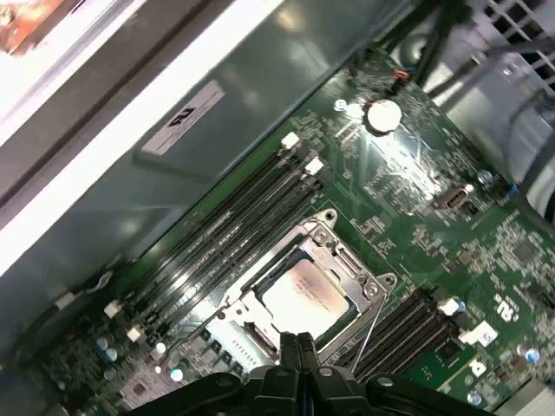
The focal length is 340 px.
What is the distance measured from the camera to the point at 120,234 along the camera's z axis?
16.1cm

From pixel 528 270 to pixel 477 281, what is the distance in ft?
0.11

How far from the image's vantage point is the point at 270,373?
0.359 ft

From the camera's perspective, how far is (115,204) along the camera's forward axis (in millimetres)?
124

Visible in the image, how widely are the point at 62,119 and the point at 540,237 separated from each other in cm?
25.7

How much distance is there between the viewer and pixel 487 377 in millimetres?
216

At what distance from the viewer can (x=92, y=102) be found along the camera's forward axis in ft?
0.22

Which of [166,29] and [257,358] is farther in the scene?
[257,358]

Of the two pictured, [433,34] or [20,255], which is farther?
[433,34]

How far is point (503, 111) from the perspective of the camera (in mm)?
225

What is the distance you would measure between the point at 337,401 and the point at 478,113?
8.40 inches

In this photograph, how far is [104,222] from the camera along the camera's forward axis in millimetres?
131

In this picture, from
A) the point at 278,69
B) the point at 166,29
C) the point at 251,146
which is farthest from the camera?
the point at 251,146

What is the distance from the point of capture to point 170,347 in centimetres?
22.2

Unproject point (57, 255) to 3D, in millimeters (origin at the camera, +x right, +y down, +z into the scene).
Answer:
(-82, 16, 126)

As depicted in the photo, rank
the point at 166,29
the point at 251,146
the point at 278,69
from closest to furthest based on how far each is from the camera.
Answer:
1. the point at 166,29
2. the point at 278,69
3. the point at 251,146

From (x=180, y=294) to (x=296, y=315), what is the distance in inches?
2.94

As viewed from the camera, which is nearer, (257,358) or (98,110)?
(98,110)

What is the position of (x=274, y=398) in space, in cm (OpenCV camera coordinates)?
(-0.1, 5.1, 9.4)

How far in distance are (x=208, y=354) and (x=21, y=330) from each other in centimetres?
10.1

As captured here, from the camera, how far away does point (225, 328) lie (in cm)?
22.0

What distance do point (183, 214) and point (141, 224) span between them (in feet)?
0.15

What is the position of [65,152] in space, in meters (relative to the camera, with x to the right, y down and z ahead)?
(-0.043, -0.012, 0.069)
